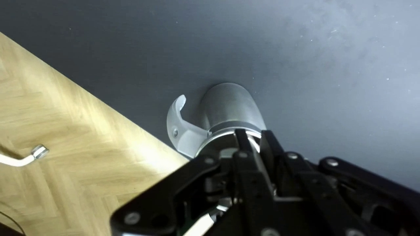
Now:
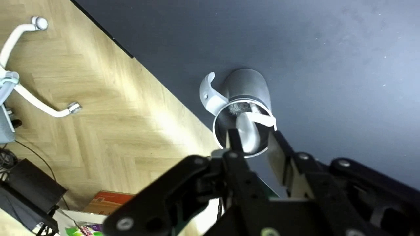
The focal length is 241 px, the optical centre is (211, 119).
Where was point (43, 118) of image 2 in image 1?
[5, 169]
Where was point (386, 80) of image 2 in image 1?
[388, 73]
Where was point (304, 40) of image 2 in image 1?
[288, 40]
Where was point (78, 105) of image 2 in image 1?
[44, 148]
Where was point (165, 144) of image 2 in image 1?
[148, 176]
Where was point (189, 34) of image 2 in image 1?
[149, 52]
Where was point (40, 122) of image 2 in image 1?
[3, 173]
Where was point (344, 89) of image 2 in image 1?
[342, 91]
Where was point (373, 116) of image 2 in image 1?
[380, 117]
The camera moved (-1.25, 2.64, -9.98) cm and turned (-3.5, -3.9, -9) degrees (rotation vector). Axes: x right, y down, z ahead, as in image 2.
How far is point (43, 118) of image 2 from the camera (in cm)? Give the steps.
In image 1: (5, 169)
Lens distortion: small
Without the rotation = (5, 169) rotated by (3.5, 3.9, 9) degrees = (29, 122)
Parallax in x = 29 - 43 = -14 px
Pixels from centre = 29 - 211 = -182 px
Depth = (focal length * move right - pixels from centre * move ahead) / parallax = (241 * (-1.25) - (-182) * (-9.98)) / (-14) = (-301.25 - 1816.36) / (-14) = -2117.61 / (-14) = 151.3 cm
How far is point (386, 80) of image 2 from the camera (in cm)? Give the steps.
In image 1: (388, 73)
Lens distortion: small
Without the rotation = (388, 73) rotated by (3.5, 3.9, 9) degrees = (423, 86)
Parallax in x = 423 - 386 = 37 px
Pixels from centre = 423 - 211 = 212 px
Depth = (focal length * move right - pixels from centre * move ahead) / parallax = (241 * (-1.25) - 212 * (-9.98)) / 37 = (-301.25 - (-2115.76)) / 37 = 1814.51 / 37 = 49.0 cm
